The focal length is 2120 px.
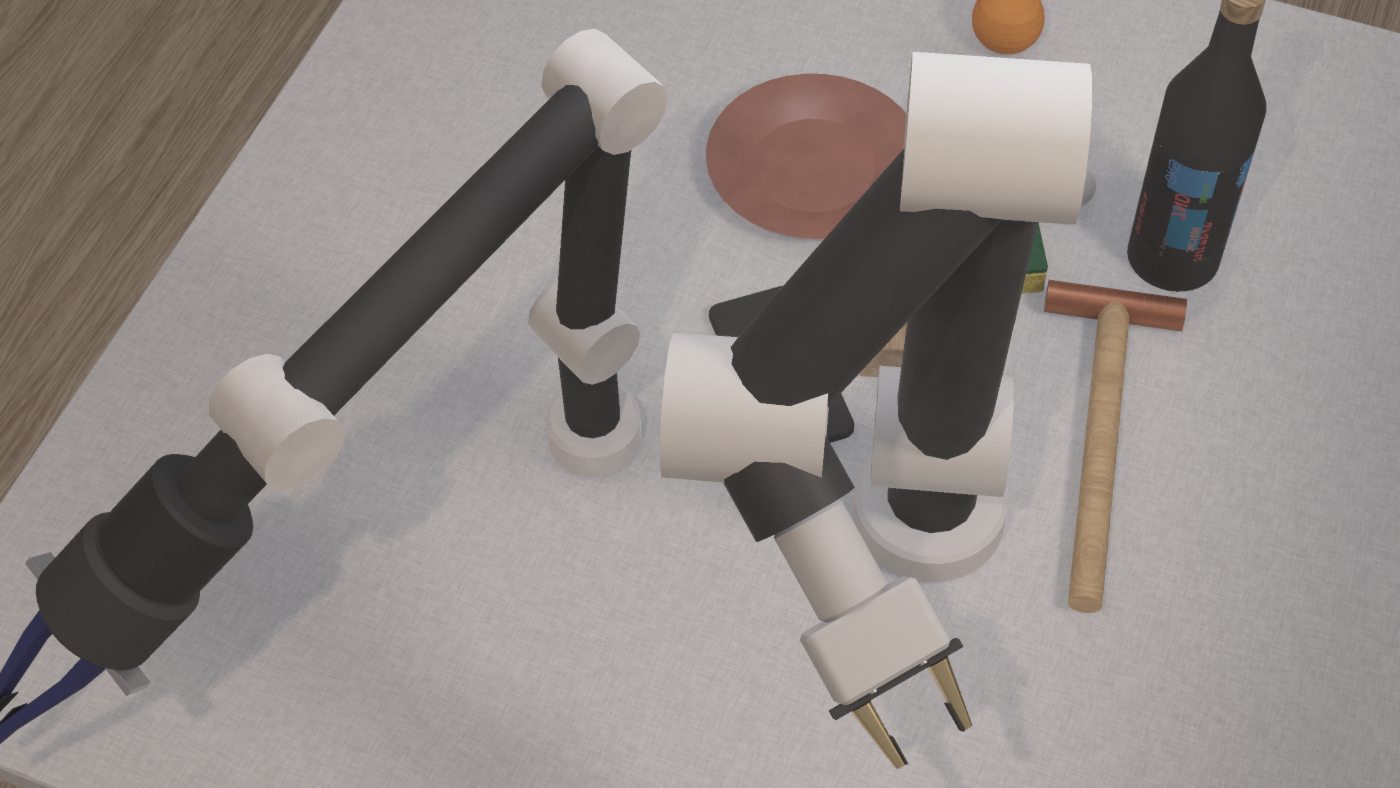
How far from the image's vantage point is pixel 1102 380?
1648mm

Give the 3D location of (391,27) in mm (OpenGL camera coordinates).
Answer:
(-277, 330, -1906)

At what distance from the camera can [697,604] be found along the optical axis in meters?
1.569

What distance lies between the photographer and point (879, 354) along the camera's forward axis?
5.432ft

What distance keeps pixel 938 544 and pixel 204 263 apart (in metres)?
0.657

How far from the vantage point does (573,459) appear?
1614 mm

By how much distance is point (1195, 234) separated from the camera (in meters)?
1.664

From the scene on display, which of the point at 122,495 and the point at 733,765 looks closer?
the point at 733,765

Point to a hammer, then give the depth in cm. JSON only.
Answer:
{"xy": [1104, 415], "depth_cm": 162.8}

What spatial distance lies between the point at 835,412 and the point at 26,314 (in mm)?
1338

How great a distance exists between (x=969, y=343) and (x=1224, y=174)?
41.0 cm

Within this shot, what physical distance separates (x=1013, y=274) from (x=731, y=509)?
0.445 metres

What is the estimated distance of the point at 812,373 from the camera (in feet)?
3.913

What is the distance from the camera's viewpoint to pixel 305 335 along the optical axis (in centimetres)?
171.4

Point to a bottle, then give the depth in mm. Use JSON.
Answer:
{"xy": [1200, 157], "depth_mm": 1591}

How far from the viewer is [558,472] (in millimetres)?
1636

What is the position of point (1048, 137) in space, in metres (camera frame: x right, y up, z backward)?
(0.180, 0.132, -1.094)

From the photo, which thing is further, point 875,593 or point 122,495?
point 122,495

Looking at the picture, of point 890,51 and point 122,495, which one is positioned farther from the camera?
point 890,51
